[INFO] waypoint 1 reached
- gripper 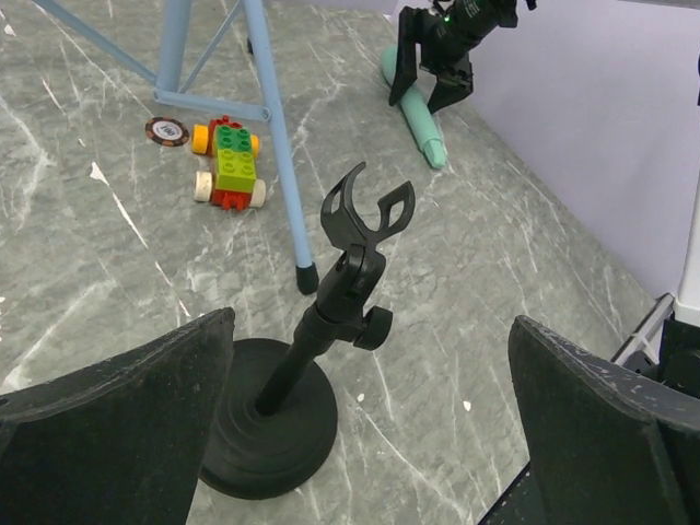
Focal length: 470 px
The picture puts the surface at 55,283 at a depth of 35.4 cm.
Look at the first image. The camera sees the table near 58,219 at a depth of 38.4 cm.
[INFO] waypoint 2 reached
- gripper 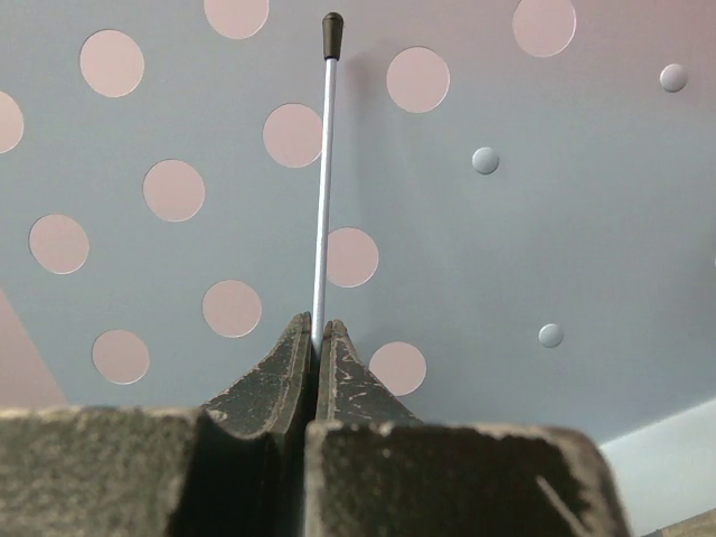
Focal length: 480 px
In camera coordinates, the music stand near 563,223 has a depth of 16.6 cm.
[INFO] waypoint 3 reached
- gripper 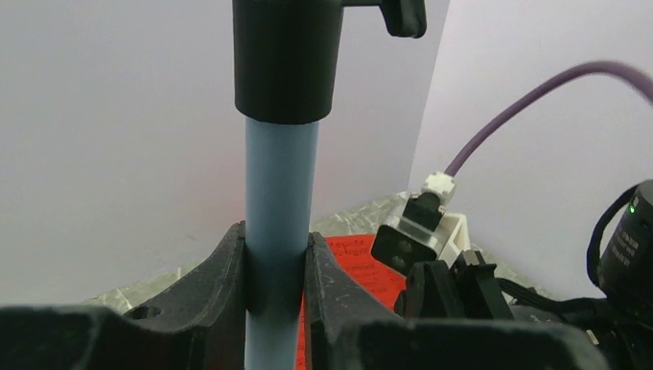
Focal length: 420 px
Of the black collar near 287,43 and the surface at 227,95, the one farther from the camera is the surface at 227,95.
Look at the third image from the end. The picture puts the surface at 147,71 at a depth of 48.0 cm.
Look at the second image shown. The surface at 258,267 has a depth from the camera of 16.4 cm.
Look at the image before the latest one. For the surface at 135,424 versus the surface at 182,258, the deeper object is the surface at 182,258.
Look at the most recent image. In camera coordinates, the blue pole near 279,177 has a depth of 11.0 cm.
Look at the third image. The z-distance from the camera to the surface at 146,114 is 49.0 cm.
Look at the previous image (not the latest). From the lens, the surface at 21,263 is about 15.9 cm away.
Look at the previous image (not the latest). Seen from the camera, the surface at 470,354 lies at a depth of 17.3 cm.
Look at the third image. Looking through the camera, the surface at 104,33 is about 42.3 cm away.
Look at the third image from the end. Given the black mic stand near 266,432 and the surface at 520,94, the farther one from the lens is the surface at 520,94.
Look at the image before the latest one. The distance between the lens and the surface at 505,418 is 17.7 cm.
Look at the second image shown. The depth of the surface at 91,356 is 16.7 cm.
